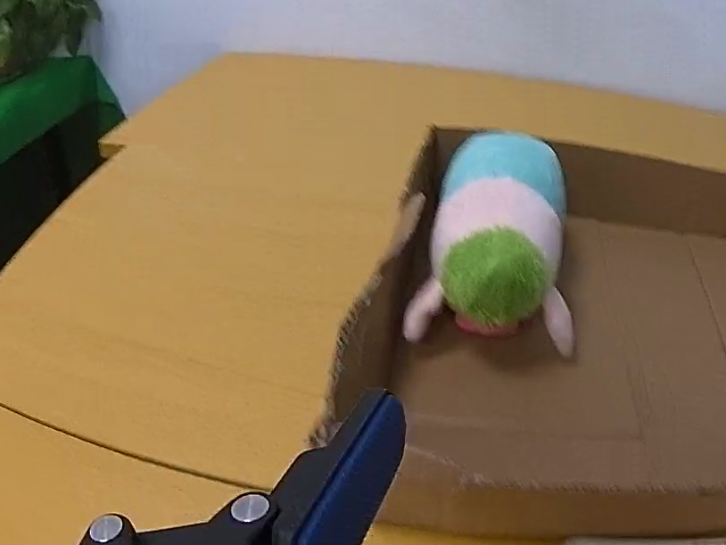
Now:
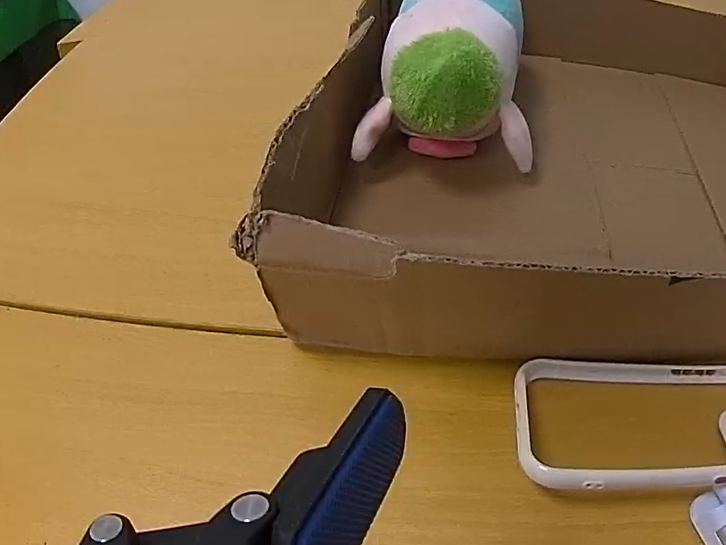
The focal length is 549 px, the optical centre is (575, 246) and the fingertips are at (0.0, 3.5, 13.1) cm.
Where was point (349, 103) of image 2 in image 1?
[400, 279]
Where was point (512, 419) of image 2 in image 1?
out of view
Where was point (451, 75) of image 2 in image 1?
[502, 278]
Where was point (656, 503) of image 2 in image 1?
out of view
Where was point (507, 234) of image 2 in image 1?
[548, 416]
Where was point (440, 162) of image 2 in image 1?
[485, 340]
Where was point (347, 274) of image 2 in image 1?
[418, 484]
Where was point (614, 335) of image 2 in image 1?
[645, 526]
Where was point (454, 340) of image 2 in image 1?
[503, 525]
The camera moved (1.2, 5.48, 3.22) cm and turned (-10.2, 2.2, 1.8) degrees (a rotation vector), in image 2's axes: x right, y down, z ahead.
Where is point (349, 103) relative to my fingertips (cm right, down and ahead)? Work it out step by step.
In image 1: (400, 279)
Lens distortion: too large to triangulate
Depth ≈ 31.1 cm
Right of the camera ≈ -14.0 cm
Down from the camera ≈ -8.9 cm
From the fingertips = (right, down, depth) − fingertips = (-14.0, -8.9, 31.1) − (0.0, 3.5, 13.1) = (-14.0, -12.4, 18.0) cm
Between the fingers? no
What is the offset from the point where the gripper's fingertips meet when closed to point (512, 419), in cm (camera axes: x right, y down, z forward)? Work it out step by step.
In image 1: out of view, so can't triangulate
Depth ≈ 24.5 cm
Right of the camera ≈ -2.9 cm
Down from the camera ≈ 8.0 cm
From the fingertips = (right, down, depth) − fingertips = (-2.9, 8.0, 24.5) − (0.0, 3.5, 13.1) = (-2.9, 4.5, 11.4) cm
Between the fingers? no
